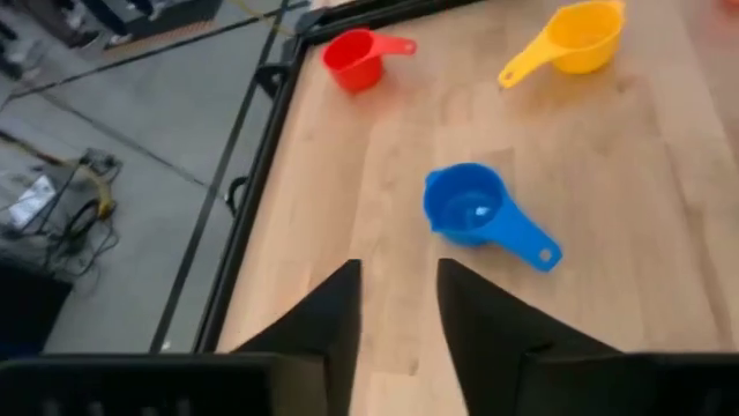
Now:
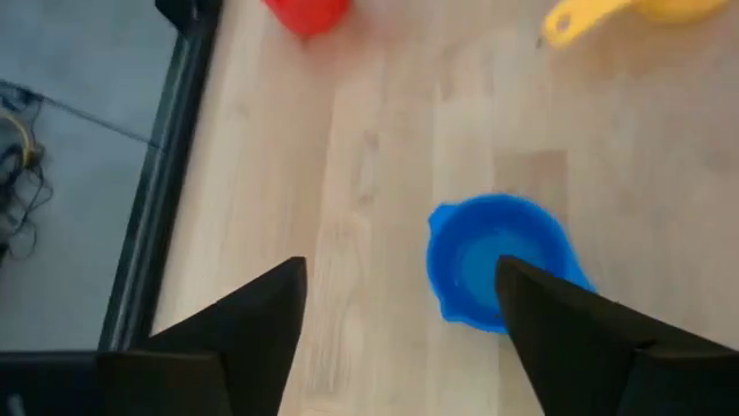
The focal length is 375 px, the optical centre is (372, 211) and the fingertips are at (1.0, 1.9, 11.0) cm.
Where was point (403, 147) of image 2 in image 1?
[415, 153]
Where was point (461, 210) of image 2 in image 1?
[446, 173]
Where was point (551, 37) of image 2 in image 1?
[502, 85]
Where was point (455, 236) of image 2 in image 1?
[443, 191]
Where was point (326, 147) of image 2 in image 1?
[364, 157]
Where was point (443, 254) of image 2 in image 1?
[435, 200]
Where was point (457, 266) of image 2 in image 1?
[445, 211]
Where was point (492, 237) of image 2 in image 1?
[467, 194]
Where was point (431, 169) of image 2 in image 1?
[432, 163]
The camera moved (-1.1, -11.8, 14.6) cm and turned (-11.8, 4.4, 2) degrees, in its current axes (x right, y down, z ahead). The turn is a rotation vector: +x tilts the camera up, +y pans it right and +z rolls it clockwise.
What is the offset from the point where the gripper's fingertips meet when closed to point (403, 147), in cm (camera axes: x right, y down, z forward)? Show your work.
Match in image 1: (415, 153)
Lens distortion: small
With the camera's turn undone = (415, 153) rotated by (11.8, -4.4, -2) degrees = (384, 70)
Parallax in y = 70 - 147 = -77 px
Pixels from centre = 70 - 211 = -141 px
Depth = (focal length · move down - pixels from centre · move ahead) / parallax = (375 · (-11.8) - (-141) · 14.6) / (-77) = (-4425 - (-2058.6)) / (-77) = -2366.4 / (-77) = 30.7 cm
Right of the camera = (x - centre x) · depth / focal length = (403 - 372) · 30.7 / 375 = 2.5 cm
Down from the camera = (y - centre y) · depth / focal length = (147 - 211) · 30.7 / 375 = -5.2 cm
Offset = (right, down, depth) - fingertips = (2.5, -5.2, 30.7) - (1.0, 1.9, 11.0) = (1.5, -7.1, 19.7) cm
Is that point where the fingertips would close? no
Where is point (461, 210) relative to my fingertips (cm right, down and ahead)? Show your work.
Match in image 1: (446, 173)
Lens distortion: small
With the camera's turn undone = (446, 173) rotated by (11.8, -4.4, -2) degrees = (416, 91)
Parallax in y = 91 - 210 = -119 px
Pixels from centre = 91 - 211 = -120 px
Depth = (focal length · move down - pixels from centre · move ahead) / parallax = (375 · (-11.8) - (-120) · 14.6) / (-119) = (-4425 - (-1752)) / (-119) = -2673 / (-119) = 22.5 cm
Right of the camera = (x - centre x) · depth / focal length = (461 - 372) · 22.5 / 375 = 5.3 cm
Down from the camera = (y - centre y) · depth / focal length = (210 - 211) · 22.5 / 375 = -0.1 cm
Offset = (right, down, depth) - fingertips = (5.3, -0.1, 22.5) - (1.0, 1.9, 11.0) = (4.3, -2.0, 11.5) cm
Is that point where the fingertips would close? no
